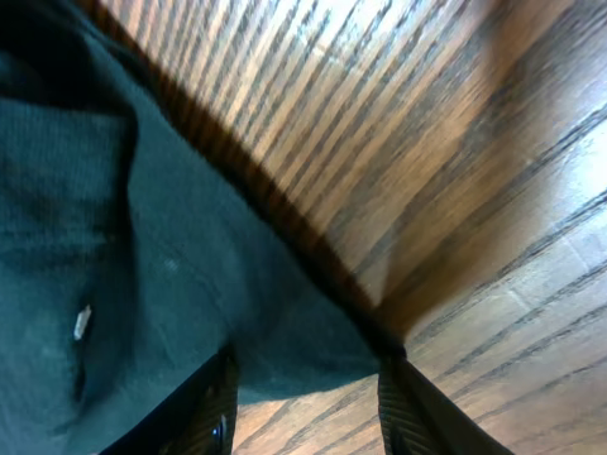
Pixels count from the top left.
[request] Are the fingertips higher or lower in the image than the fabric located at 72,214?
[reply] lower
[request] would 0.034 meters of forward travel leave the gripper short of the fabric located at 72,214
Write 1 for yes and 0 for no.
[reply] 0
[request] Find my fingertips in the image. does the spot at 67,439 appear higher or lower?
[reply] lower
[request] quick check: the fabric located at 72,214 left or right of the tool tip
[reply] left
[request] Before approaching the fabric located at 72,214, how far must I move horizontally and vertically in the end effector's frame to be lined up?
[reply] 0.053 meters left and 0.035 meters up
